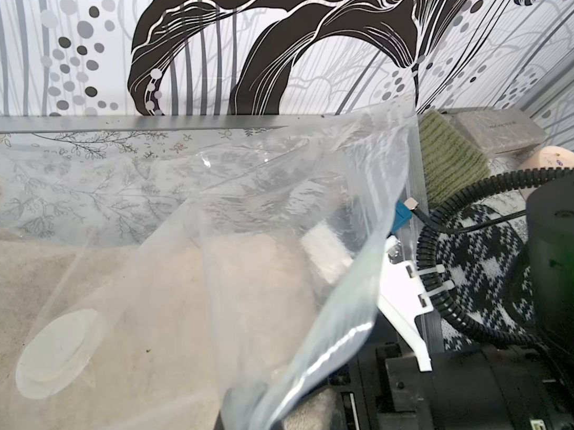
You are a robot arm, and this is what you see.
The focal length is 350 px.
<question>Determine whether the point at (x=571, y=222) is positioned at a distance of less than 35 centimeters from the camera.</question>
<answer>Yes.</answer>
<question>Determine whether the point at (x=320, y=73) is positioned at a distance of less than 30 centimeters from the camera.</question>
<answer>No.</answer>
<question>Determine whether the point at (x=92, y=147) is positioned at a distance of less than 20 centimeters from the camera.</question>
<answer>No.</answer>
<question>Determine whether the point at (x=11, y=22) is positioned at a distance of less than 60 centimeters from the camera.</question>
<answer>Yes.</answer>
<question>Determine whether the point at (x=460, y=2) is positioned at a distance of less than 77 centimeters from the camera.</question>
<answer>Yes.</answer>
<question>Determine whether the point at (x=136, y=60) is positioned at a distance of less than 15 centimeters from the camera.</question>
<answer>No.</answer>
